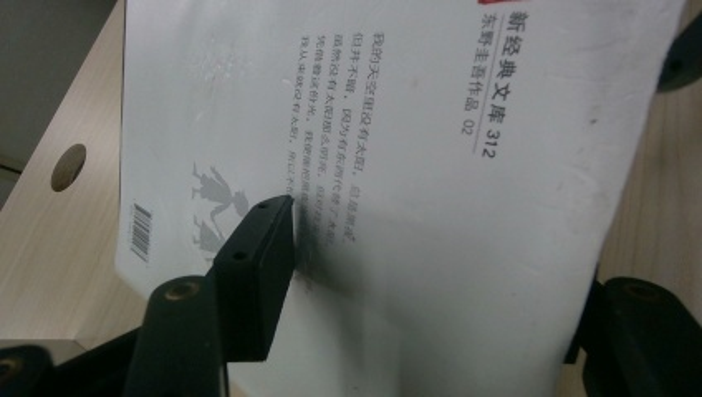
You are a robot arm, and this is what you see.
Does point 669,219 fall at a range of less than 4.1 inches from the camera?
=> no
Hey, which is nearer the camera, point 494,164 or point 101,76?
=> point 494,164
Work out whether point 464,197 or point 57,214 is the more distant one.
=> point 57,214
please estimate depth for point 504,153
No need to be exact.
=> 3 inches
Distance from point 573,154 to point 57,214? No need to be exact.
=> 16 inches
